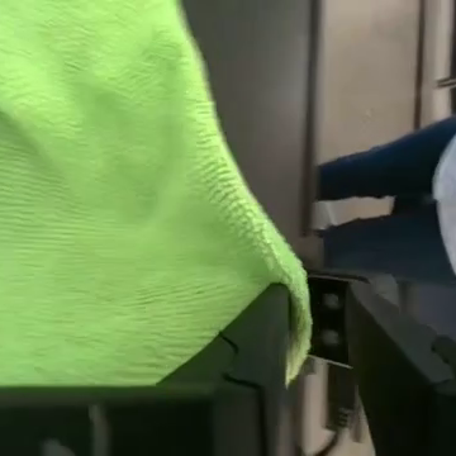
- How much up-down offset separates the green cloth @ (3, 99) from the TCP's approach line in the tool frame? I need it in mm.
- 52 mm up
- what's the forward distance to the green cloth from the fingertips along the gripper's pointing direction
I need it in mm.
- 17 mm
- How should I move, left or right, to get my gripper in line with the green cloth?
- Left
